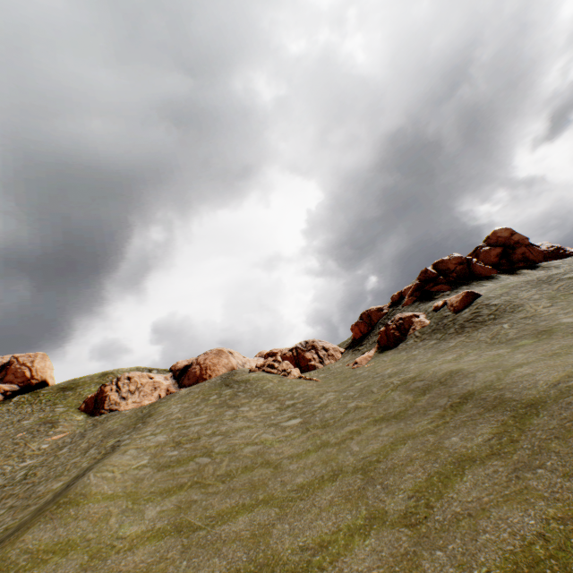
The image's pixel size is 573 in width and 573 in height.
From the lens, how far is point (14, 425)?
135ft

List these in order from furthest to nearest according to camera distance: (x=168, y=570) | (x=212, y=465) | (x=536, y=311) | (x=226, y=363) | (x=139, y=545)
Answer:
1. (x=226, y=363)
2. (x=536, y=311)
3. (x=212, y=465)
4. (x=139, y=545)
5. (x=168, y=570)

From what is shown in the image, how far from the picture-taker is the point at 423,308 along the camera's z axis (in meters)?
33.9

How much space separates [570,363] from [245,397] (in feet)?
77.0

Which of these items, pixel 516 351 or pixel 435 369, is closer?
pixel 516 351

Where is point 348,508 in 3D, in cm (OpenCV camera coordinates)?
(183, 653, 841)

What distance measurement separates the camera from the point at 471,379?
13.2 meters

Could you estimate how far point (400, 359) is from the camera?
2555cm

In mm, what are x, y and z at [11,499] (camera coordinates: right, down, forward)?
(-18888, 14589, 19656)

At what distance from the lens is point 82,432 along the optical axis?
3262cm

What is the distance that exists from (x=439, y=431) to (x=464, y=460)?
2260 mm

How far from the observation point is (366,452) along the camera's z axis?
11297 mm

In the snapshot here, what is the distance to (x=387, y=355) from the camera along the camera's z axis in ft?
96.0

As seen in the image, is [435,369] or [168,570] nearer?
[168,570]

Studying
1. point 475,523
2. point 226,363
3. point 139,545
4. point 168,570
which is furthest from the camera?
point 226,363

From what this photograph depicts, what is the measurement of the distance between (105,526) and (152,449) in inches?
326

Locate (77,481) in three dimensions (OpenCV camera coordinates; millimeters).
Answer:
(-11914, 11098, 16328)

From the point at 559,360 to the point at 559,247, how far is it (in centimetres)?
3953

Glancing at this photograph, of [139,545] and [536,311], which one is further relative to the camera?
[536,311]

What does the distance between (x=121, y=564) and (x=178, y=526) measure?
184 cm

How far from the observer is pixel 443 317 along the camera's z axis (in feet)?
93.2

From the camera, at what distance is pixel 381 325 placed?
41938 millimetres

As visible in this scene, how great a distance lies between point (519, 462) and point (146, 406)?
40.1 metres
